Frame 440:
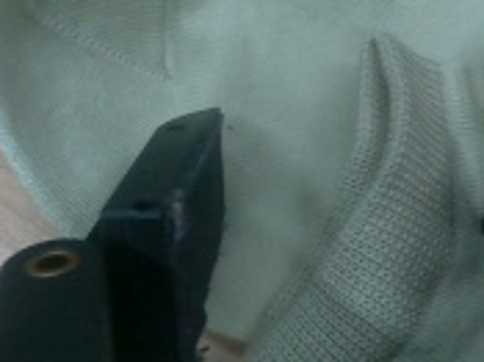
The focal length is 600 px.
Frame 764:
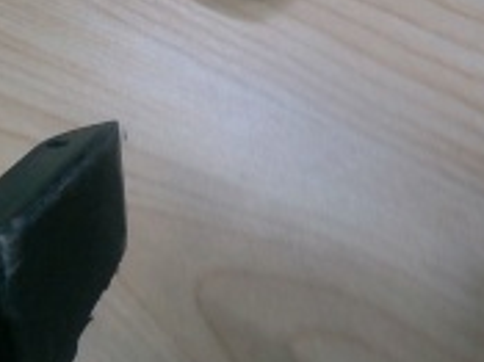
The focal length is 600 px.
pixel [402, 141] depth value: 134 mm.
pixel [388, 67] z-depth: 144 mm.
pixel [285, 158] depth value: 137 mm.
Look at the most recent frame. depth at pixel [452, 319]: 115 mm.
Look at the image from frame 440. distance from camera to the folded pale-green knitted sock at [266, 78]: 103 mm.
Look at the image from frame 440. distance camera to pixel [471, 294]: 92 mm.
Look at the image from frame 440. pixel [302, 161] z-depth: 100 mm.
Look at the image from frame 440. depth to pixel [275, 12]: 106 mm.
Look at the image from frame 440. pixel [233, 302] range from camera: 97 mm.
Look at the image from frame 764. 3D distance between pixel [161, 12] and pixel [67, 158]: 89 mm.
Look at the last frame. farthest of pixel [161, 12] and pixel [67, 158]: Pixel [161, 12].
